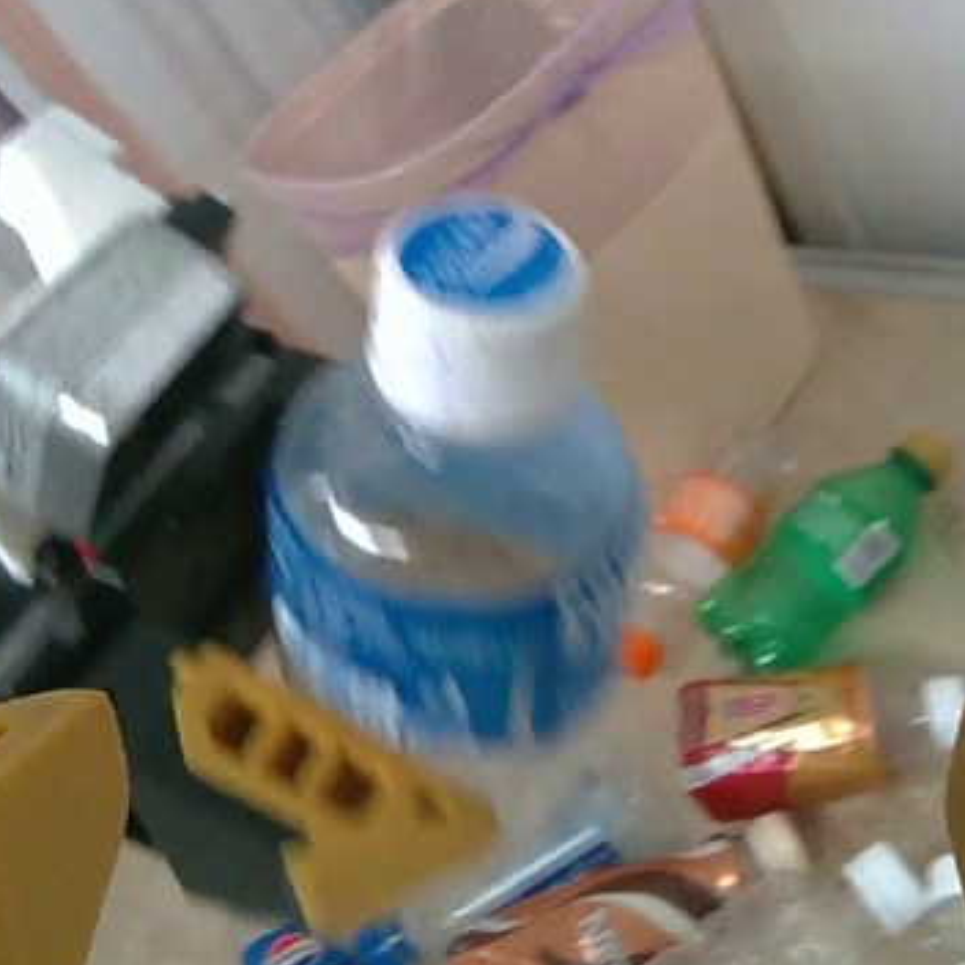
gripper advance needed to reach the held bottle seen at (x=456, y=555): 6.6 cm.
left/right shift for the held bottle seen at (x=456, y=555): Left: 1.3 cm.
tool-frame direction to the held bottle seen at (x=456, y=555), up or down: Down.
